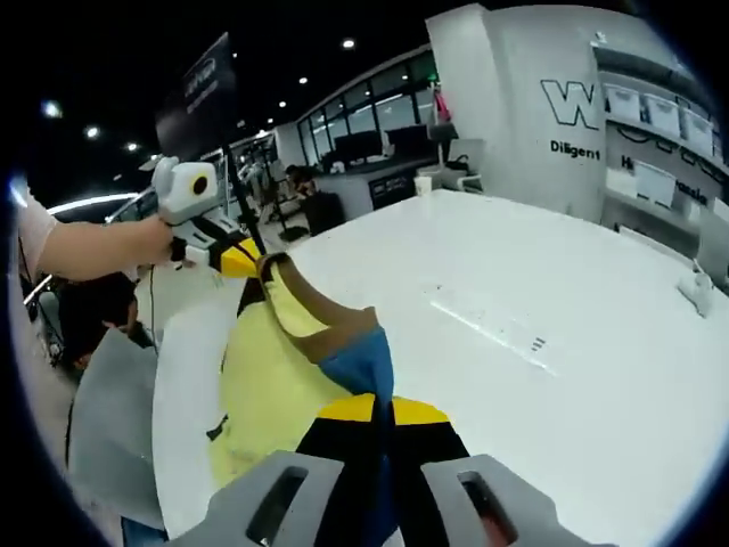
**Question:** What depth would a depth sensor at the camera report for the spot at column 193, row 344? (in m) Digits only.
**Answer:** 0.412

**Question:** What distance is the spot at column 401, row 82 from the camera at? (in m) Digits only.
**Answer:** 2.890

**Question:** What's the depth of the spot at column 289, row 307 in this frame? (in m) Digits only.
**Answer:** 0.199

**Question:** What's the z-distance of the spot at column 572, row 274 from the camera? (in m) Digits only.
**Answer:** 0.365

